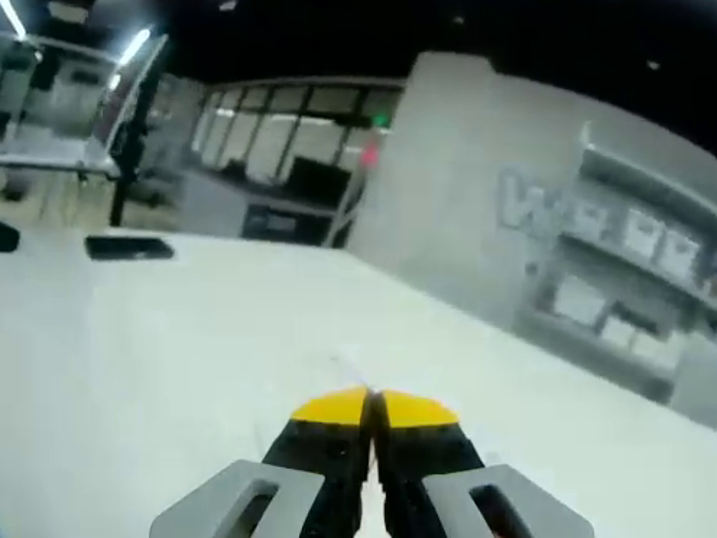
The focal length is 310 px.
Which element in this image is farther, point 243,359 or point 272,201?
point 272,201

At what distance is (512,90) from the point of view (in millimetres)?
2474

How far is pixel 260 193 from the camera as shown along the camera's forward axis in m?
2.247

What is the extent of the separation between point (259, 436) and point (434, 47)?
3735mm

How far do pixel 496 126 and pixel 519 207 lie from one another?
861 mm

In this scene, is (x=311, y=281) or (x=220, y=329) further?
(x=311, y=281)

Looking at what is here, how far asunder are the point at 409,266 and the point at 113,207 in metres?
2.680

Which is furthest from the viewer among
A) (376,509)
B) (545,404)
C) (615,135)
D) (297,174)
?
(297,174)

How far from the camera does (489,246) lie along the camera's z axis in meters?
2.679

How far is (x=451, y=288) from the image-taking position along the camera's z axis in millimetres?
2816

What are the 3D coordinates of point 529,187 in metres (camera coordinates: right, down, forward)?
(1.648, -0.763, 2.529)

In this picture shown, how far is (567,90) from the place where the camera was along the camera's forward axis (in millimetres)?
2204

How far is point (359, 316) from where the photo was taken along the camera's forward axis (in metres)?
0.577

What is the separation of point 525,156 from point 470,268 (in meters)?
1.246

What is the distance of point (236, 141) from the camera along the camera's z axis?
4657mm

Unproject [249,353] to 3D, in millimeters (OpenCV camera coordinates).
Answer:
(-128, 101, 335)

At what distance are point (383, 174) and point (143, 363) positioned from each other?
307.9cm

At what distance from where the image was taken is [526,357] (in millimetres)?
647

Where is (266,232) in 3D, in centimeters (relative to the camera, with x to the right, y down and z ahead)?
(-72.0, -28.3, 231.0)

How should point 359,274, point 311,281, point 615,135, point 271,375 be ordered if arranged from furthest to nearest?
point 615,135
point 359,274
point 311,281
point 271,375

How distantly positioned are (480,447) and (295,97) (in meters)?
4.969

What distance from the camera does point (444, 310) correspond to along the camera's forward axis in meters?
0.817

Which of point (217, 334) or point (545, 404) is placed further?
point (545, 404)
